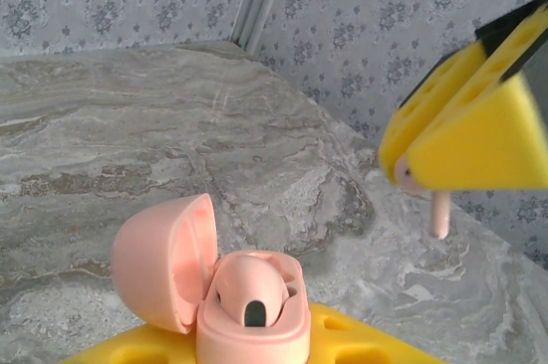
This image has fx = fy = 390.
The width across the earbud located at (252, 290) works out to 1.2 cm.
